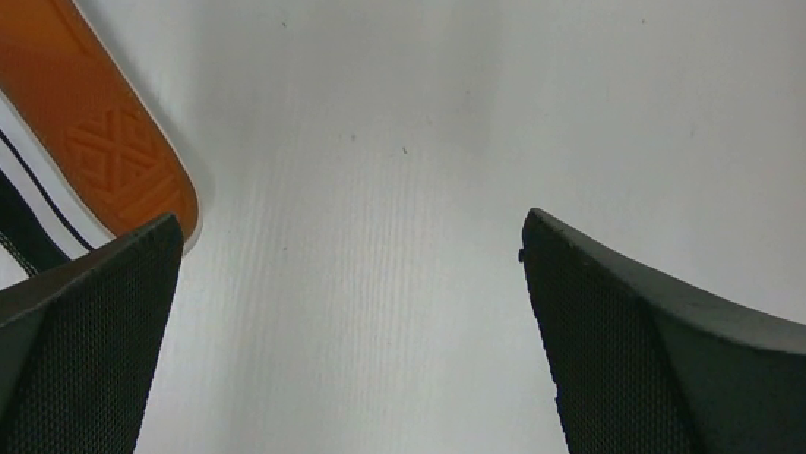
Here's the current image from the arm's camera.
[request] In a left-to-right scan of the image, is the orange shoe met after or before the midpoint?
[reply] before
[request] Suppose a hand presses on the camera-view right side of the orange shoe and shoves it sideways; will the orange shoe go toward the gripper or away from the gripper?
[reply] away from the gripper
